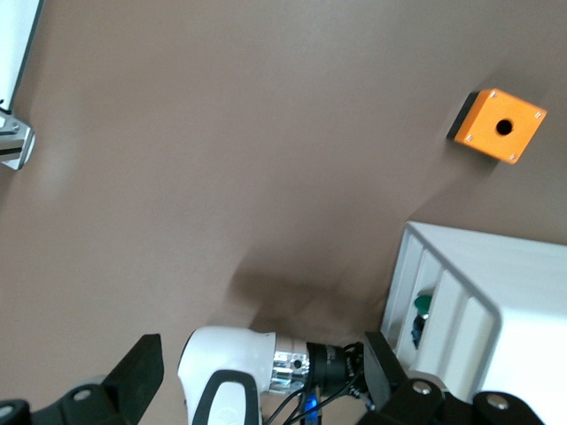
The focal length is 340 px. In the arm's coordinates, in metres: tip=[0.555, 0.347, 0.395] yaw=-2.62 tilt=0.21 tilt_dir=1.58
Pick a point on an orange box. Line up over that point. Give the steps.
Orange box: pixel (500, 123)
Where the gripper would land: (301, 178)
Gap right in the image ≈ 0.263 m
Gap up in the image ≈ 0.085 m
Image right, in the arm's axes = (cos(yaw), sin(yaw)) = (cos(-2.62), sin(-2.62)) = (-0.867, -0.498)
Image up, in the arm's axes = (-sin(yaw), cos(yaw)) = (0.498, -0.867)
Move = gap right × image right + gap up × image up = 0.263 × (-0.867, -0.498) + 0.085 × (0.498, -0.867) = (-0.186, -0.205) m
Target = tip + move = (0.555, 0.347) + (-0.186, -0.205) = (0.369, 0.142) m
Length of the move = √((-0.186)² + (-0.205)²) = 0.277 m
Lined up before moving (within 0.02 m)? 0.277 ≥ 0.02, so no
